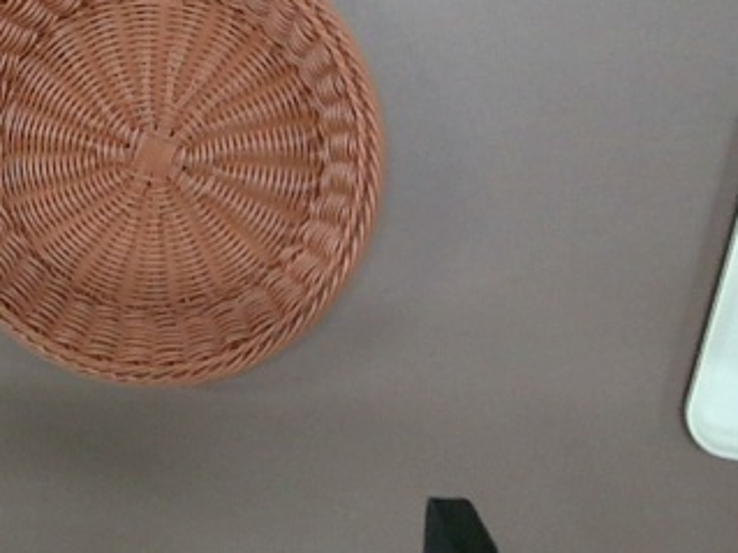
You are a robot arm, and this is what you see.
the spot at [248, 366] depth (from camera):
584 millimetres.
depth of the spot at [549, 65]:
622 millimetres.
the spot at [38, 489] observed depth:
644 millimetres.
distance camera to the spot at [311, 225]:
602 millimetres.
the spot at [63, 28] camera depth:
566 millimetres.
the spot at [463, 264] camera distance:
643 millimetres.
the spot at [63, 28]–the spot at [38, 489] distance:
334 millimetres.
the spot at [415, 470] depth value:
671 millimetres.
